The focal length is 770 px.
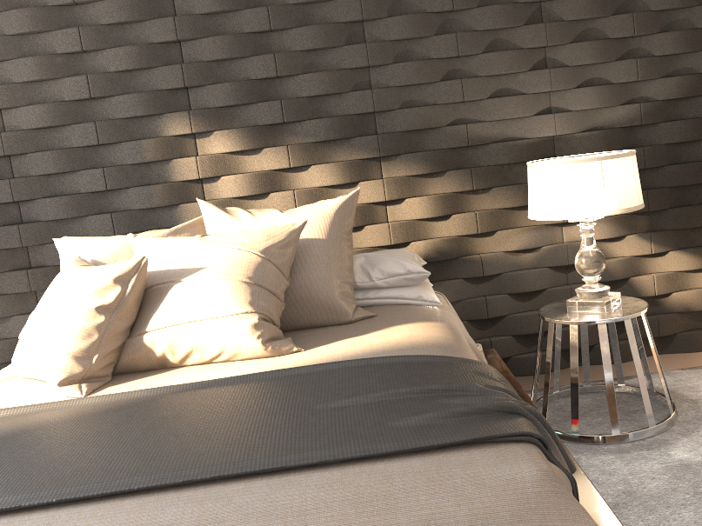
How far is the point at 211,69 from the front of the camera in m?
3.37

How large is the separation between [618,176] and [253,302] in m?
1.45

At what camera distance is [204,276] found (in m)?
2.49

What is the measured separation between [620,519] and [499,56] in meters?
1.99

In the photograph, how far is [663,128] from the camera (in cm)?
339

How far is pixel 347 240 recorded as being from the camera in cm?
291

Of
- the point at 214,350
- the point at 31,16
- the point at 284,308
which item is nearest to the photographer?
the point at 214,350

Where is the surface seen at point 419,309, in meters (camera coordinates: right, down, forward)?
(0.27, 0.18, 2.95)

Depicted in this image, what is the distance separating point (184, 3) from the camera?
3.34 m

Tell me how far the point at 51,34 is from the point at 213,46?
68 centimetres

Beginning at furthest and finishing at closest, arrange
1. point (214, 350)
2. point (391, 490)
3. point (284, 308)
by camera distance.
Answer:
point (284, 308) → point (214, 350) → point (391, 490)

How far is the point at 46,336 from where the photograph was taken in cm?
240

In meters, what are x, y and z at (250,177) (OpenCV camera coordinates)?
(-0.44, -0.38, 3.41)

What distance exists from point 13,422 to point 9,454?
0.26 m

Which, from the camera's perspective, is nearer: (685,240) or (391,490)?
(391,490)

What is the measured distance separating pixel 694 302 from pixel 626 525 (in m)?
1.54

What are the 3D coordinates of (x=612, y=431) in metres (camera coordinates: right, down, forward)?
(1.01, 0.65, 2.90)

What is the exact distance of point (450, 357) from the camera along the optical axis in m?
2.17

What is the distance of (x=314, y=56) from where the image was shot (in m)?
3.37

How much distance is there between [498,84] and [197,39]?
1.33 meters

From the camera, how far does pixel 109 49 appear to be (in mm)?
3354

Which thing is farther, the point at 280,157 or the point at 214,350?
the point at 280,157

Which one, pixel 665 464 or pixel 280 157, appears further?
pixel 280 157
